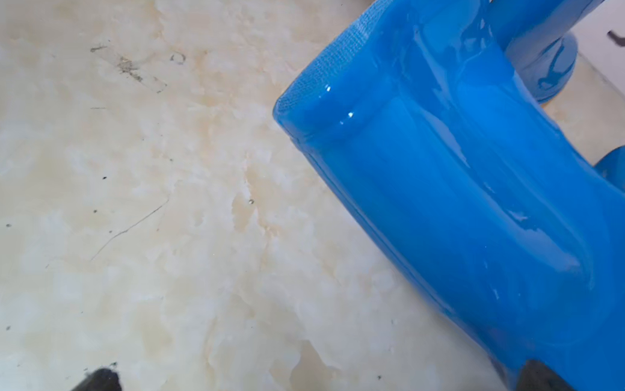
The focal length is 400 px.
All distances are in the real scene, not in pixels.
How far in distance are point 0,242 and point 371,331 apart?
0.782ft

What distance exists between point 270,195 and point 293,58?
0.464 ft

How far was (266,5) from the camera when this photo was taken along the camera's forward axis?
404 mm

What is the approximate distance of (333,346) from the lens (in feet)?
0.89

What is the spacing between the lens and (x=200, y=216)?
289 millimetres

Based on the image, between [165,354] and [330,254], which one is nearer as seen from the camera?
[165,354]

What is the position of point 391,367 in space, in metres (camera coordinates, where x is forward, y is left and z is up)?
(0.273, -0.052, -0.103)

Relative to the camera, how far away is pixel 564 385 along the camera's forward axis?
0.09 m

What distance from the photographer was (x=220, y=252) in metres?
0.28

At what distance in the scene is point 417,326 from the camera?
290 millimetres

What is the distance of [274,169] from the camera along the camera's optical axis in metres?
0.32

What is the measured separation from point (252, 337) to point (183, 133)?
0.500 feet

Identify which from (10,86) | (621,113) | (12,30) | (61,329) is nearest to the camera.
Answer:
(61,329)

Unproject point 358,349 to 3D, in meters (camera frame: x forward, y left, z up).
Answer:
(0.274, -0.030, -0.092)

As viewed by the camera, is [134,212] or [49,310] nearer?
[49,310]

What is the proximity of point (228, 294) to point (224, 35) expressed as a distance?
0.23 m

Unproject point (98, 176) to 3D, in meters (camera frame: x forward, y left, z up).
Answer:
(0.285, 0.149, 0.013)

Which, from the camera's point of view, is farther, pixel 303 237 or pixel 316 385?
pixel 303 237

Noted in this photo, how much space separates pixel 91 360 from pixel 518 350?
0.725 ft

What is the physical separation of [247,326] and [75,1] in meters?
0.30

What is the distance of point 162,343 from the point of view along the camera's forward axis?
9.79 inches

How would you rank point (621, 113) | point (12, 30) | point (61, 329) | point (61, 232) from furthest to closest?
point (621, 113)
point (12, 30)
point (61, 232)
point (61, 329)

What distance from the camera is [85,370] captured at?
0.23 m
